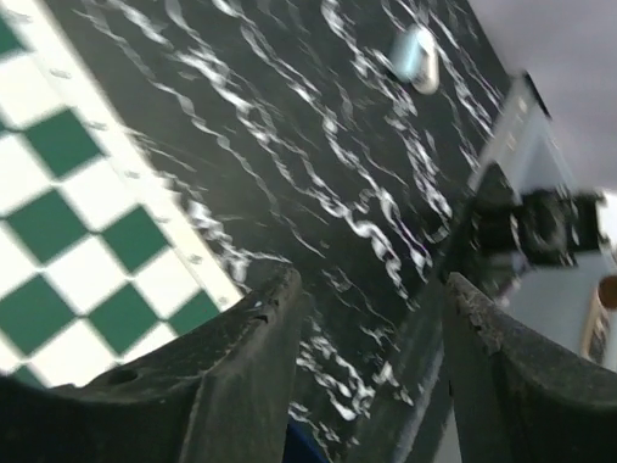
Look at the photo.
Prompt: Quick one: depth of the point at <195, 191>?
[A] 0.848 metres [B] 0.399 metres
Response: B

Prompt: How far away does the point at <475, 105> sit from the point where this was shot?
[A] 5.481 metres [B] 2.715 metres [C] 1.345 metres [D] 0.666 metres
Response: D

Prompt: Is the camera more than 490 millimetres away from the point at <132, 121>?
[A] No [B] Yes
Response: A

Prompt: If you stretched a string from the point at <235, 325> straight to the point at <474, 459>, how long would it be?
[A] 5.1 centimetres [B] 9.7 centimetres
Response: A

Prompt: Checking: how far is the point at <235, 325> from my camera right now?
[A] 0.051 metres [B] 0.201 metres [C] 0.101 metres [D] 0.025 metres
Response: C

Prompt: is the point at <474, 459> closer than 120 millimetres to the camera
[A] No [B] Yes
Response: B

